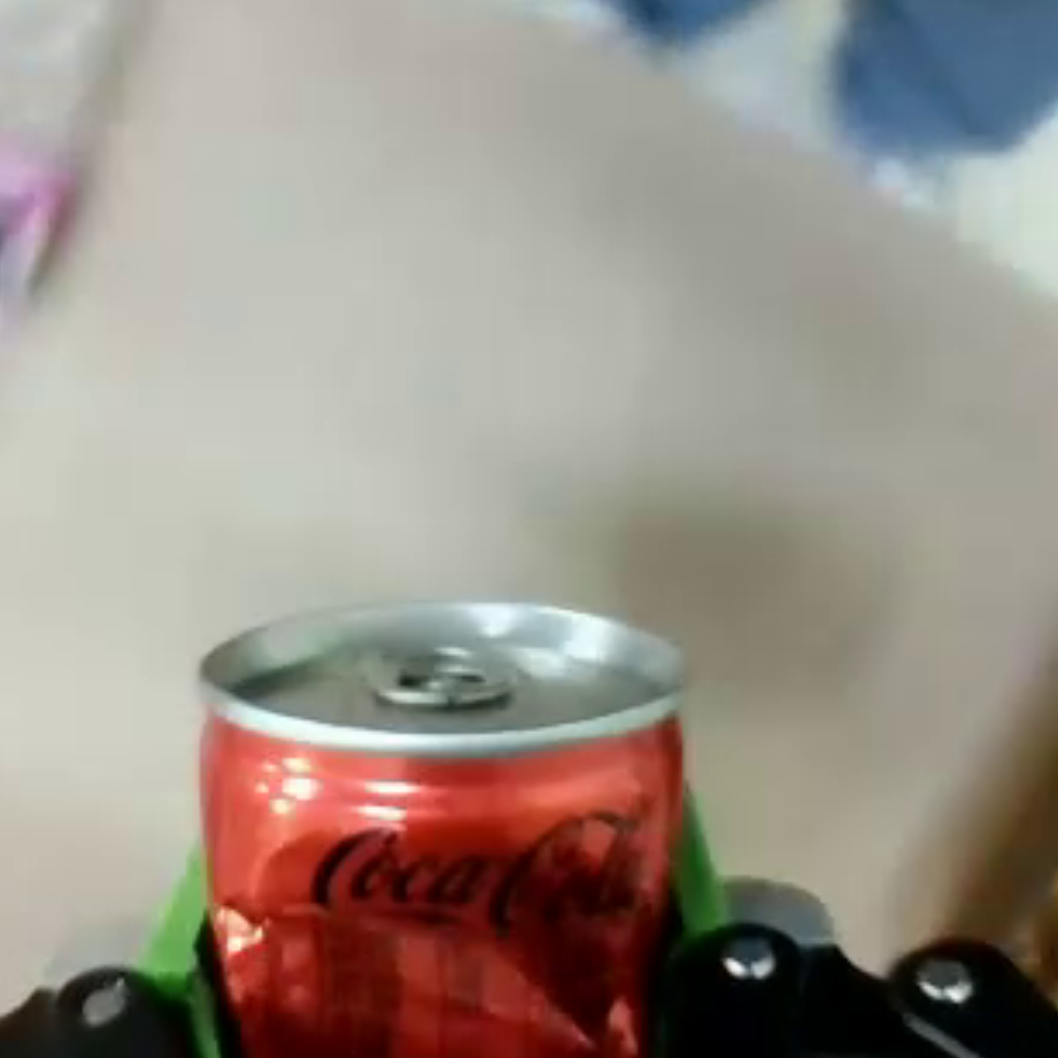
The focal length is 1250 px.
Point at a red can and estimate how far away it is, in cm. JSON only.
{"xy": [442, 863], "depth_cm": 10.8}
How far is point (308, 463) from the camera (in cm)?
23.5
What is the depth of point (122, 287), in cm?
23.9
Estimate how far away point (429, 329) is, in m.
0.227
